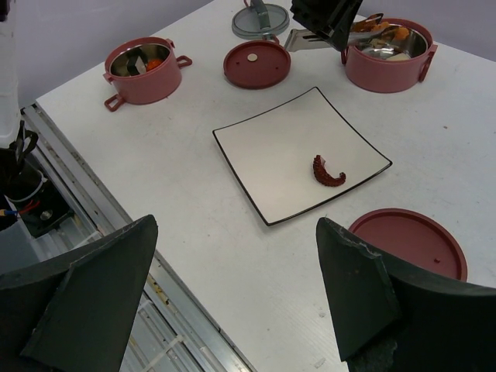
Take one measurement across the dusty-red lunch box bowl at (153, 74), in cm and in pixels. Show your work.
True size ≈ 19.7 cm
Edges: (105, 79), (191, 60)
Size in the image = sqrt((191 - 105)^2 + (79 - 60)^2) = 88 px
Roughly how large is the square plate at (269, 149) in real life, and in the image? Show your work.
True size ≈ 21.5 cm
Edges: (239, 181), (350, 126)
Size in the image = sqrt((350 - 239)^2 + (181 - 126)^2) = 124 px
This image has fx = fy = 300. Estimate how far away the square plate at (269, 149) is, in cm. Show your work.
Distance from the camera = focal length * true size / size in the image = 300 * 21.5 / 124 = 52.0 cm
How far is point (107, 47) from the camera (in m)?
0.789
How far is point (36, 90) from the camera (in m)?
0.733
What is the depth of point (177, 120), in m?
0.597
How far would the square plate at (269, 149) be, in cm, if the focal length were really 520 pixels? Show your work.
Distance from the camera = focal length * true size / size in the image = 520 * 21.5 / 124 = 90.2 cm
